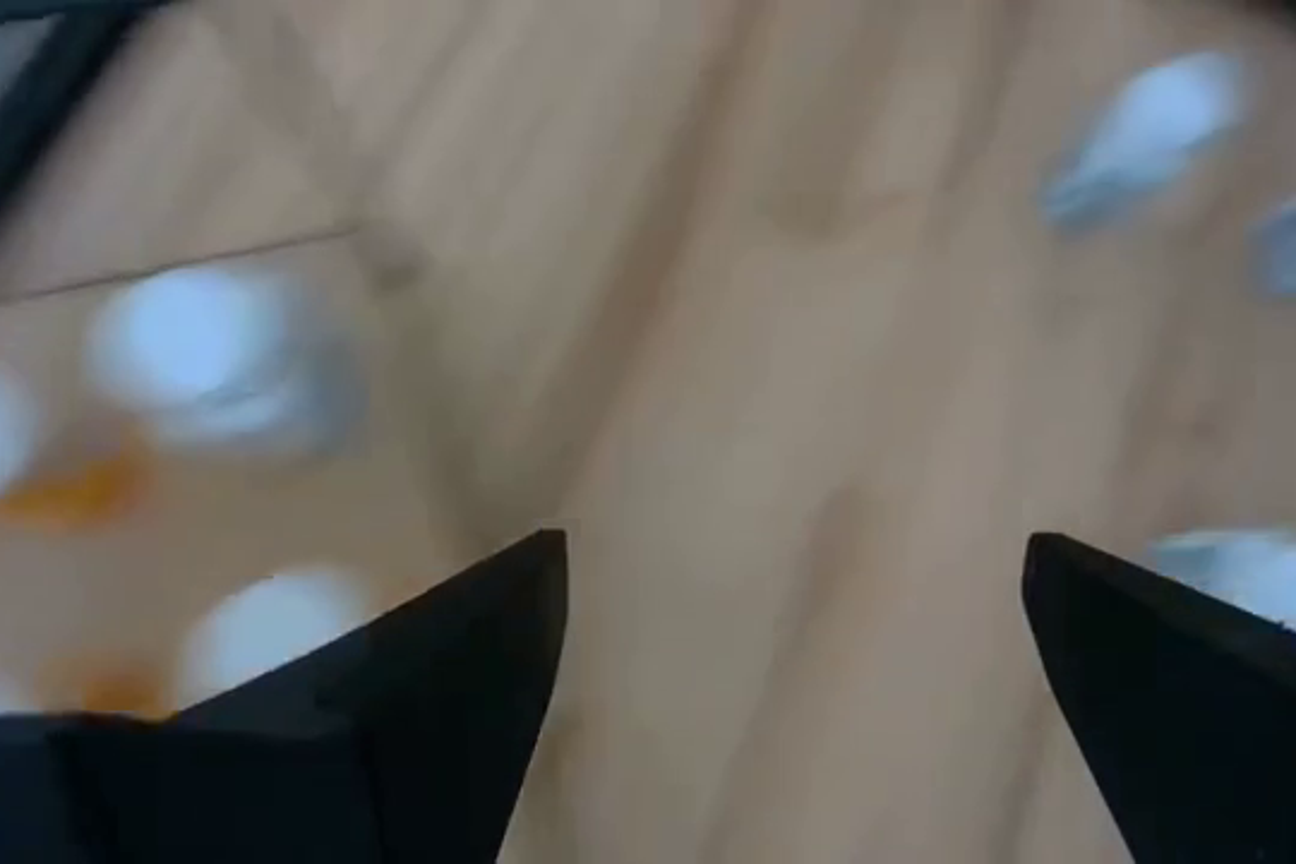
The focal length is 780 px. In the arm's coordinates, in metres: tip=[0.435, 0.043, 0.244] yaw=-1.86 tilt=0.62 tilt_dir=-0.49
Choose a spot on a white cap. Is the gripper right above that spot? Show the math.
White cap: pixel (188, 334)
Going straight down, the gripper lands at: (686, 623)
Gap right in the picture ≈ -0.151 m
Gap up in the picture ≈ 0.074 m
Picture right, in the arm's axes = (cos(yaw), sin(yaw)) = (cos(-1.86), sin(-1.86)) = (-0.285, -0.958)
Picture up, in the arm's axes = (-sin(yaw), cos(yaw)) = (0.958, -0.285)
Move = gap right × picture right + gap up × picture up = -0.151 × (-0.285, -0.958) + 0.074 × (0.958, -0.285) = (0.114, 0.124) m
New position = tip + move = (0.435, 0.043) + (0.114, 0.124) = (0.549, 0.167) m
Length of the move = √(0.114² + 0.124²) = 0.168 m
Lined up (within 0.02 m)? 0.168 ≥ 0.02, so no
